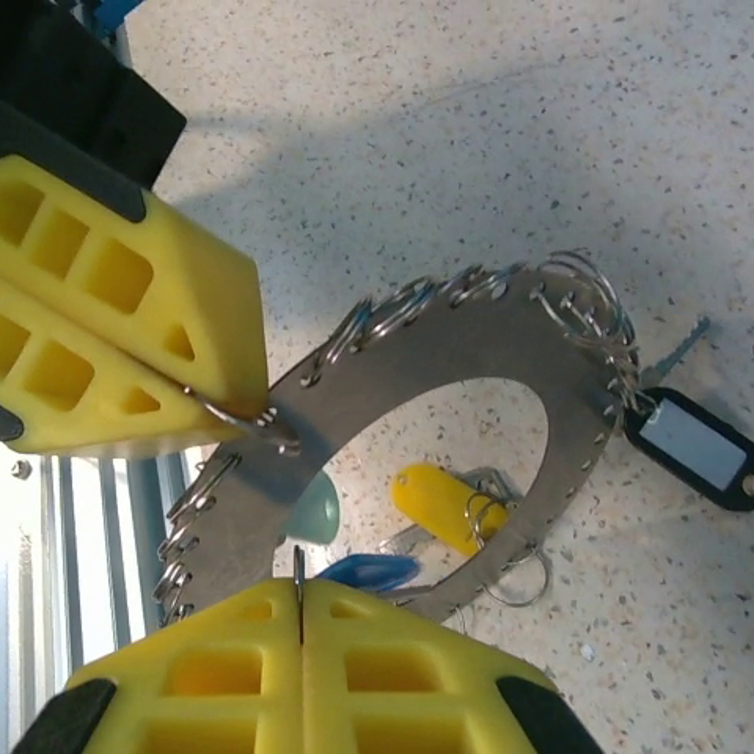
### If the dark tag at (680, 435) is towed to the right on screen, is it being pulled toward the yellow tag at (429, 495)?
No

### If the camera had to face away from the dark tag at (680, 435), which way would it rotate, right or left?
Left

